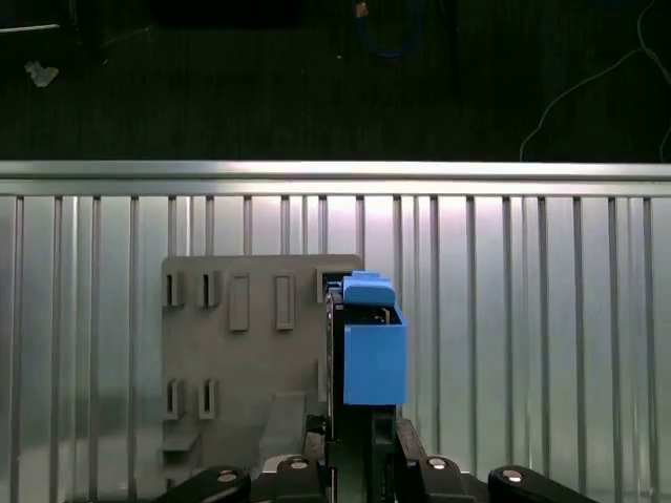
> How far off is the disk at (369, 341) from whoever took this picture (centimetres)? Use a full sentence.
Relative to the camera, the disk at (369, 341) sits at a depth of 12.6cm.
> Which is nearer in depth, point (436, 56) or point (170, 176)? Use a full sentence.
From the camera's viewpoint, the closer of point (436, 56) and point (170, 176) is point (170, 176).
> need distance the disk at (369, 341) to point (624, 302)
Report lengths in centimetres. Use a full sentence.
The 3D distance between the disk at (369, 341) and point (624, 302) comes to 44.7cm.
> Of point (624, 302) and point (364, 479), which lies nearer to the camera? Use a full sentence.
Of point (364, 479) and point (624, 302), the one nearer the lens is point (364, 479).
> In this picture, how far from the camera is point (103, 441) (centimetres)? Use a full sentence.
The depth of point (103, 441) is 42.3cm.
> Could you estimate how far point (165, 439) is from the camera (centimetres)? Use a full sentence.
The z-distance from the camera to point (165, 439) is 40.0cm.
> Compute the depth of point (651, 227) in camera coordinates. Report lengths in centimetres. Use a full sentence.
The distance from the camera to point (651, 227) is 45.4cm.
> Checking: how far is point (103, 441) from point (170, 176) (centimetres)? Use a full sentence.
Taking depth into account, point (103, 441) and point (170, 176) are 28.4cm apart.
